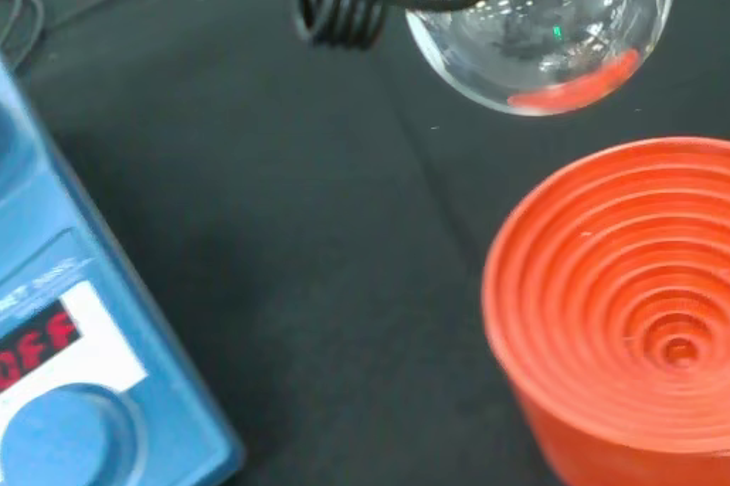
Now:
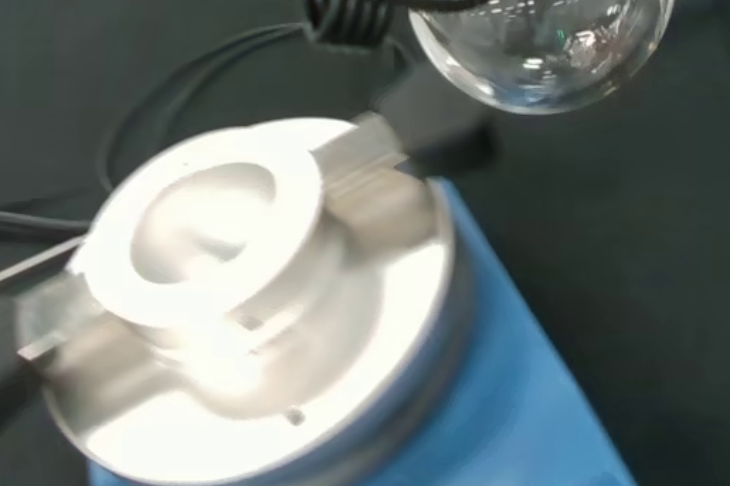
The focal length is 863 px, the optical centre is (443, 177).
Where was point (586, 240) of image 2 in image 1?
[167, 107]
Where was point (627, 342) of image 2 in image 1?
[187, 174]
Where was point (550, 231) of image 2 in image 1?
[138, 107]
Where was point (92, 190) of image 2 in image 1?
out of view
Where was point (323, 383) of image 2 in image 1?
out of view
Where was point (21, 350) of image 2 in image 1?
out of view
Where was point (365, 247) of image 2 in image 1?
out of view
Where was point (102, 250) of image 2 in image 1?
out of view
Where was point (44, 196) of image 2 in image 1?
out of view
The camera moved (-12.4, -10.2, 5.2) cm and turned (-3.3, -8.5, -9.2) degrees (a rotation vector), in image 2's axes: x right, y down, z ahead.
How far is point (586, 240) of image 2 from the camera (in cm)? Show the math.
Match in image 1: (167, 107)
Lens distortion: small
Corrected for the turn = (167, 107) rotated by (3.3, 8.5, 9.2) degrees = (319, 28)
Parallax in x = 319 - 586 = -267 px
Pixels from centre = 319 - 443 = -124 px
Depth = (focal length * move right - pixels from centre * move ahead) / parallax = (863 * (-12.4) - (-124) * 5.2) / (-267) = (-10701.2 - (-644.8)) / (-267) = -10056.4 / (-267) = 37.7 cm
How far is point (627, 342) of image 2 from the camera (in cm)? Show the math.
Match in image 1: (187, 174)
Lens distortion: small
Corrected for the turn = (187, 174) rotated by (3.3, 8.5, 9.2) degrees = (328, 96)
Parallax in x = 328 - 627 = -299 px
Pixels from centre = 328 - 443 = -115 px
Depth = (focal length * move right - pixels from centre * move ahead) / parallax = (863 * (-12.4) - (-115) * 5.2) / (-299) = (-10701.2 - (-598)) / (-299) = -10103.2 / (-299) = 33.8 cm
